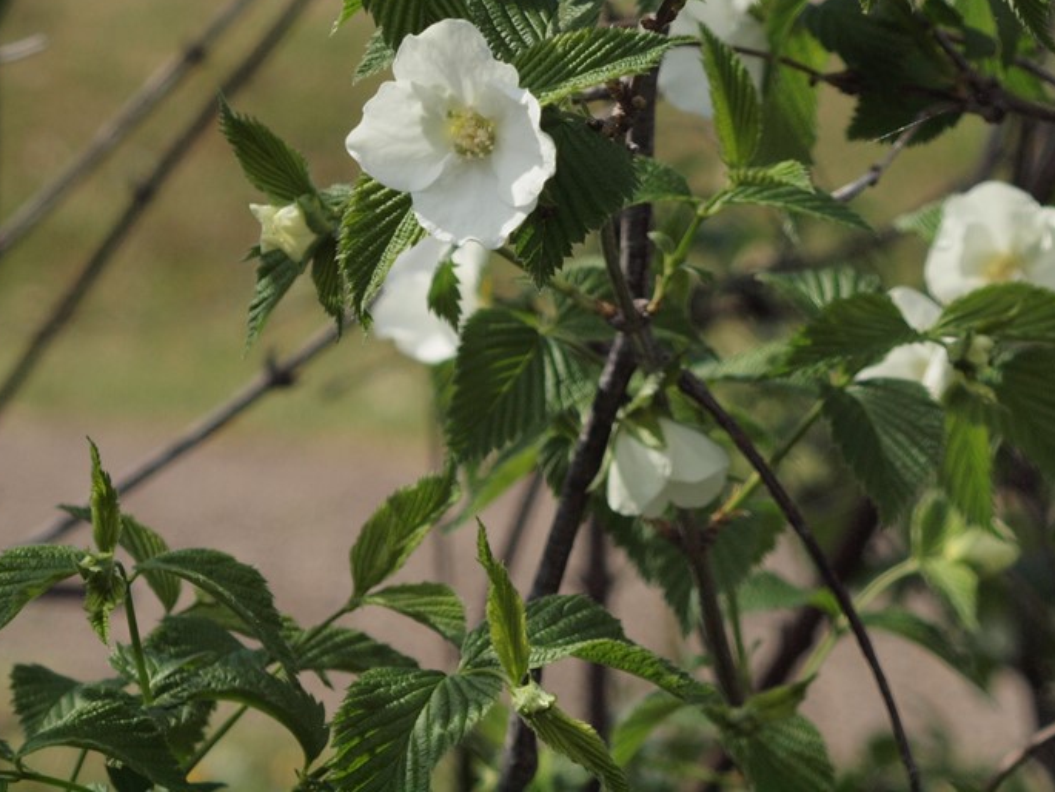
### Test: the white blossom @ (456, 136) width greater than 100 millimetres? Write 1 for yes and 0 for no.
0

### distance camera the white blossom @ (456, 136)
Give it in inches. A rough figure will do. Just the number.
21

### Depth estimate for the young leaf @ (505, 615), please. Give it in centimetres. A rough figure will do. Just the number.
55

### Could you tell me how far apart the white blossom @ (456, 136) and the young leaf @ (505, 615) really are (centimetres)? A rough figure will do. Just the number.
10

